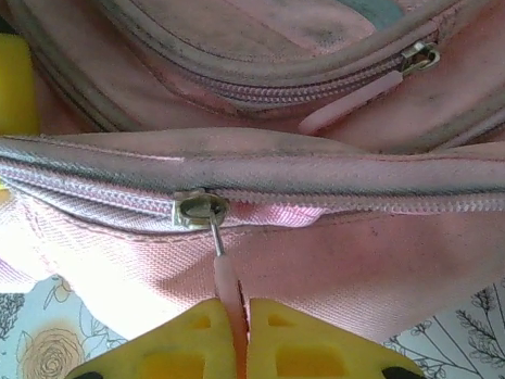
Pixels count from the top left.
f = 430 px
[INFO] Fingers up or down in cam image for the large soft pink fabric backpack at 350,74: up
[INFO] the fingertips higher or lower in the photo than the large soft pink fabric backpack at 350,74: lower
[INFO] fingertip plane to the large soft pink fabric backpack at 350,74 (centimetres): 5.0
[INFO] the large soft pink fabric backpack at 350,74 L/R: right
